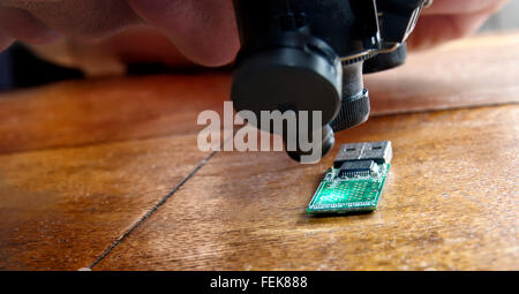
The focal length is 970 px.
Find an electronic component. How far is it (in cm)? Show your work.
Pixel: (353, 179)
Edges: (313, 213), (390, 142)
Apparent size = sqrt((390 - 313)^2 + (213 - 142)^2) = 105 px
Real size ≈ 2.3 cm
Distance from the camera = focal length * real size / apparent size = 970 * 2.3 / 105 = 21.2 cm
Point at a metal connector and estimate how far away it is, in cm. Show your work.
Pixel: (365, 152)
Edges: (336, 157), (392, 150)
Apparent size = sqrt((392 - 336)^2 + (157 - 150)^2) = 56 px
Real size ≈ 1.3 cm
Distance from the camera = focal length * real size / apparent size = 970 * 1.3 / 56 = 22.5 cm
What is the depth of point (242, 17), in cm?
17.1
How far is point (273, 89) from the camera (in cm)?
16.5
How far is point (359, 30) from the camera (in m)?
0.17
